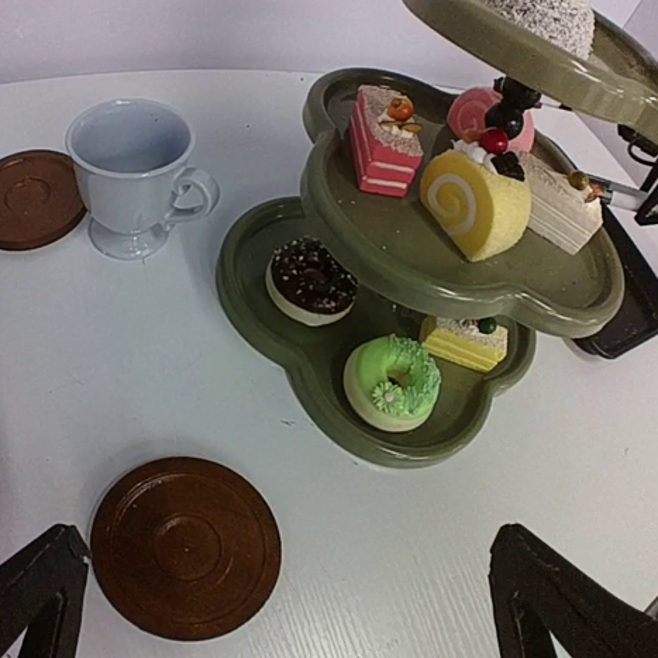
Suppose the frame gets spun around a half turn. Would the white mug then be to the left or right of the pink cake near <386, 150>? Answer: right
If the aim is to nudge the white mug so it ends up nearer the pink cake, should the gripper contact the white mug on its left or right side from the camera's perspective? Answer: left
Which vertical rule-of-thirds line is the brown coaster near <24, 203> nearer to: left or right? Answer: left
